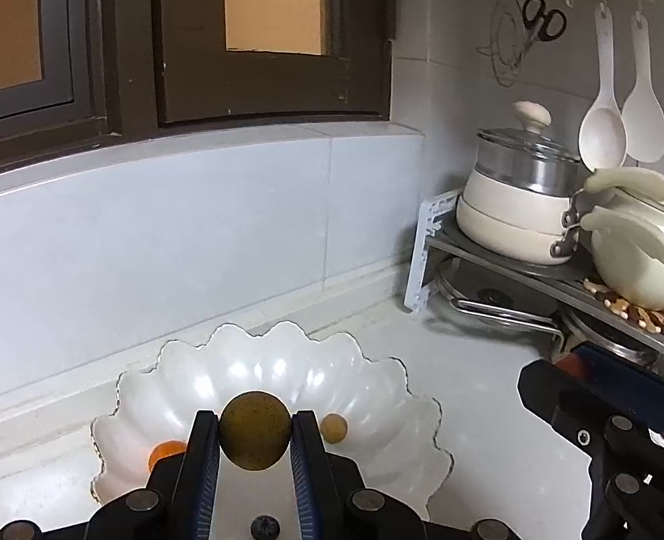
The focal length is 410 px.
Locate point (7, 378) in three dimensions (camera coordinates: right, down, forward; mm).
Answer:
(-299, 96, 286)

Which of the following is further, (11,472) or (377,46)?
(377,46)

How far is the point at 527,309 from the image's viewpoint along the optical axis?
572mm

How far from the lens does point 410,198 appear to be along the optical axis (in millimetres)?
610

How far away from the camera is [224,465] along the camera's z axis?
327mm

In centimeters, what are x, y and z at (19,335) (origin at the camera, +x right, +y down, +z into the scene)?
(-27.6, 5.3, 28.6)

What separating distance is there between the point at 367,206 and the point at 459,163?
22.7 centimetres

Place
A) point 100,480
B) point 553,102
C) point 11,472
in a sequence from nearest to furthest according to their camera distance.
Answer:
point 100,480, point 11,472, point 553,102

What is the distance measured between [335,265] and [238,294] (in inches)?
5.83

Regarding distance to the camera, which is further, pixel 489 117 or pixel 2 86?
pixel 489 117

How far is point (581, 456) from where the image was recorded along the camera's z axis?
0.367 m

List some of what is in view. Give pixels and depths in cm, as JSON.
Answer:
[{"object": "round olive-brown fruit", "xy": [254, 430], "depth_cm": 10.3}, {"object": "dark blueberry", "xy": [264, 530], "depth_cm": 25.9}, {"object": "small tan fruit", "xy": [335, 427], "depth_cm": 35.9}, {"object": "countertop", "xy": [494, 419], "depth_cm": 41.8}, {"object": "white scalloped dish", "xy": [400, 399], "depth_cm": 36.3}]

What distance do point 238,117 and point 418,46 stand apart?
29.5 centimetres

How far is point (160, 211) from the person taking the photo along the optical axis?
0.351m

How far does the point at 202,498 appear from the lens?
72 millimetres

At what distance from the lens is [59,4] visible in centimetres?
31.2

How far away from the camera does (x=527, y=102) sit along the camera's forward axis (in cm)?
45.6

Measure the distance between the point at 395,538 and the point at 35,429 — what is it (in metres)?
0.403
